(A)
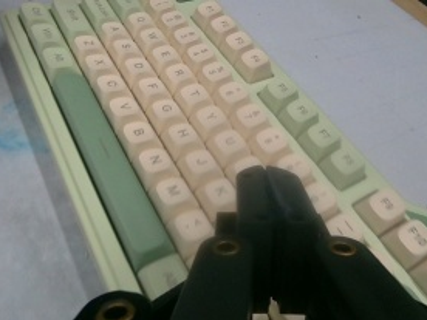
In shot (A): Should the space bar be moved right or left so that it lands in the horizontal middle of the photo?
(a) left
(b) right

(b) right

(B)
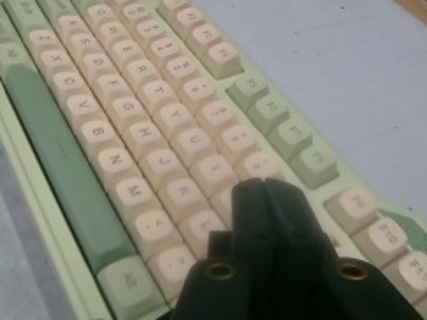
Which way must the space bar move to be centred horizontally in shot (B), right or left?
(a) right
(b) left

(a) right

